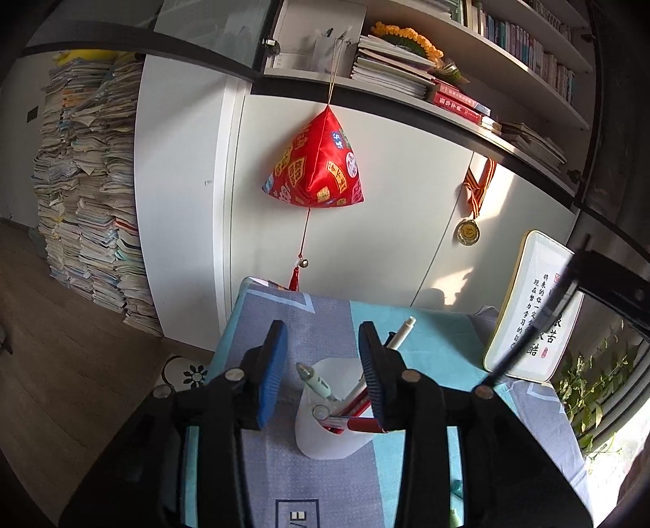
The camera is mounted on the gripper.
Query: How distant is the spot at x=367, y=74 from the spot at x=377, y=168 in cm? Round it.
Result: 23
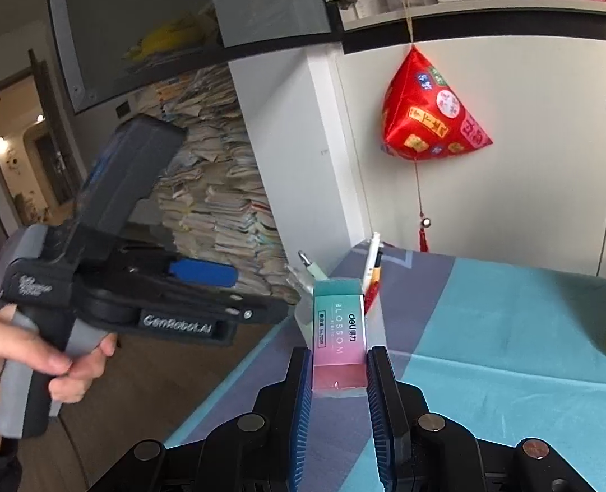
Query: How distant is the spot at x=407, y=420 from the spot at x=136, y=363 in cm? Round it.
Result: 144
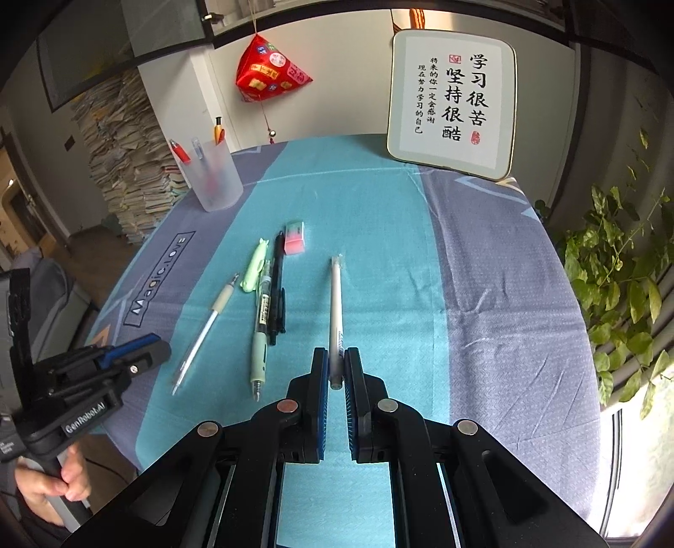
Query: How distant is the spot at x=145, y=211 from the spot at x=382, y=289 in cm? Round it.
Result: 145
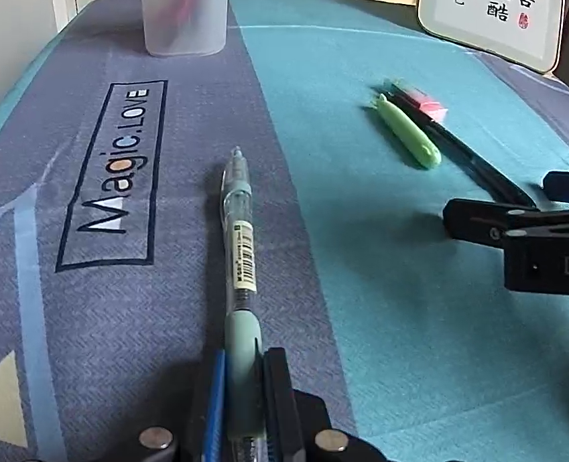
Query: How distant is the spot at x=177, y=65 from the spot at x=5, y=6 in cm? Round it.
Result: 56
